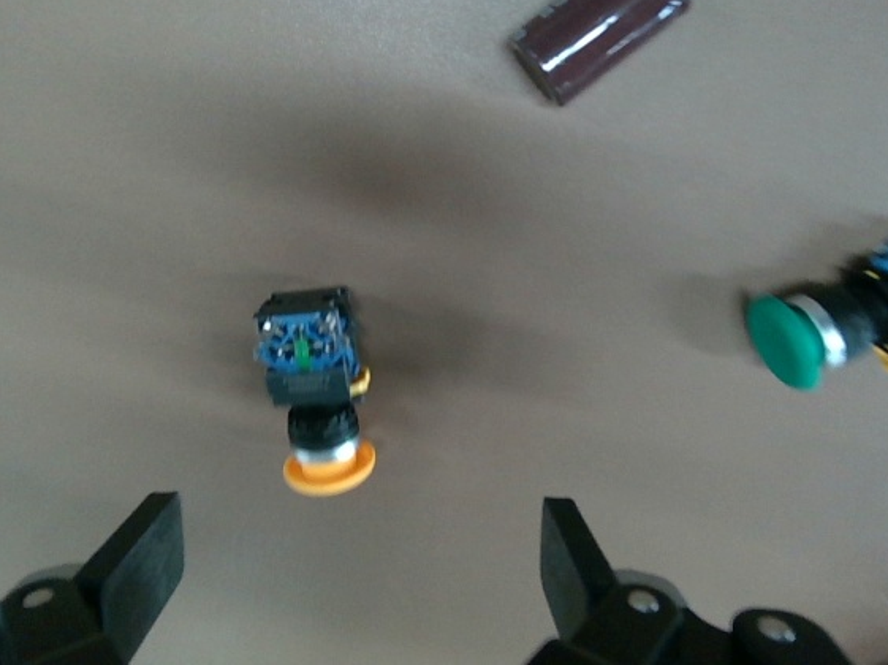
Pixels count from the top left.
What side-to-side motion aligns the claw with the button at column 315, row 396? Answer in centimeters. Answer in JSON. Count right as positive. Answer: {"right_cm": -2.4}
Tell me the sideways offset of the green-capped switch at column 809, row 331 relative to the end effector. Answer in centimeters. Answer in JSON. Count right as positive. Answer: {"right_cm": 16.0}
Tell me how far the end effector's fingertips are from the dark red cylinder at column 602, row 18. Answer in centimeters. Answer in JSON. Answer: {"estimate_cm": 16.6}
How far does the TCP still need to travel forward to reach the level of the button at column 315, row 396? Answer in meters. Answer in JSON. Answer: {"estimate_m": 0.078}
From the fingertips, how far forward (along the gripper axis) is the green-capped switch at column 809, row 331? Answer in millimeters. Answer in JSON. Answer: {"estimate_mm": 64}
